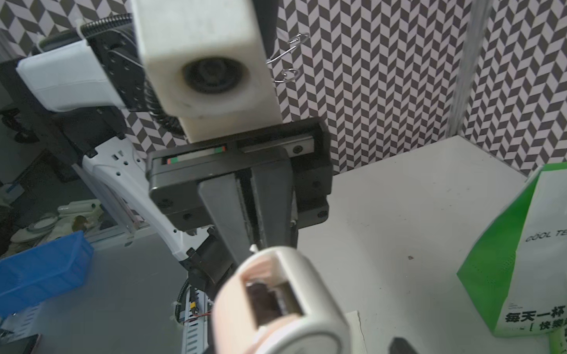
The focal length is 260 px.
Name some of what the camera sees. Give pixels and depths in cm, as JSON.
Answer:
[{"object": "green-and-white bag", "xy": [529, 252], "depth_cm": 31.4}]

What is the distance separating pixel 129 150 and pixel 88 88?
0.13m

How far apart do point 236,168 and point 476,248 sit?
16.71 inches

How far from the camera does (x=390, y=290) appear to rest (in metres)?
0.47

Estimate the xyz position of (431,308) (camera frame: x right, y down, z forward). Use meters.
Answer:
(0.256, 0.212, 0.427)

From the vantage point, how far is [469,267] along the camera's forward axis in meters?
0.41

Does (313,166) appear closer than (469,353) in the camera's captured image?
Yes

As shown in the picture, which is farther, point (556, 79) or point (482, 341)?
point (556, 79)

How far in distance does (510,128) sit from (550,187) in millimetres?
461

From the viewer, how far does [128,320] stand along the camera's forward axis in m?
0.52

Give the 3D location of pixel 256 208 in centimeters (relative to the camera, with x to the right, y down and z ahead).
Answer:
(-1.3, 1.5, 12.9)

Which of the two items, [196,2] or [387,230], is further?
[387,230]

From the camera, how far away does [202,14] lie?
0.07 m

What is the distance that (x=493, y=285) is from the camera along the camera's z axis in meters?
0.36

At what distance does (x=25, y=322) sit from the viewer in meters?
0.56

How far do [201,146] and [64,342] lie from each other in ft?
2.06

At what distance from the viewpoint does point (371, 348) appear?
39.4 centimetres

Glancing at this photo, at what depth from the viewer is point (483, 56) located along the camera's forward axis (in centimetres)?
68.4
